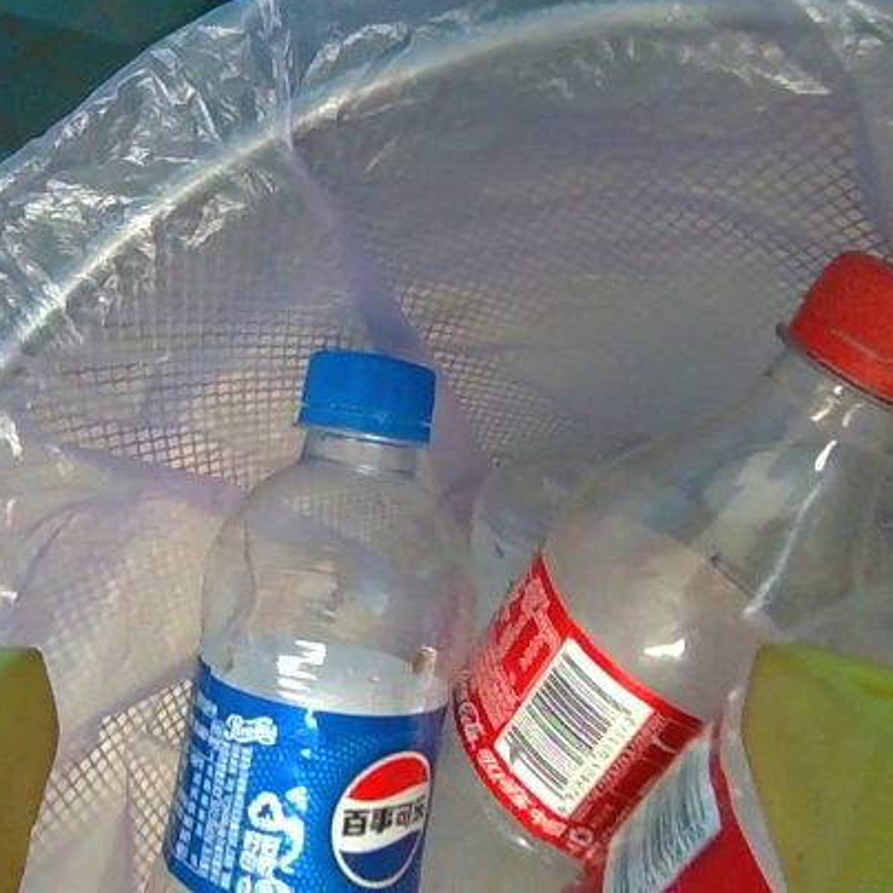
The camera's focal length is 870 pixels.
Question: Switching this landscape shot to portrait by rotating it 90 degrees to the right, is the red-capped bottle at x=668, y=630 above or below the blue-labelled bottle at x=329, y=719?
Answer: Below

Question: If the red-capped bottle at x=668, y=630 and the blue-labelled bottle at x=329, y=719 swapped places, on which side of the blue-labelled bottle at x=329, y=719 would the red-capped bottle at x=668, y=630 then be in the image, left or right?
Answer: Left

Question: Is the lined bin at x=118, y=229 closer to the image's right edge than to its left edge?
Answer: No

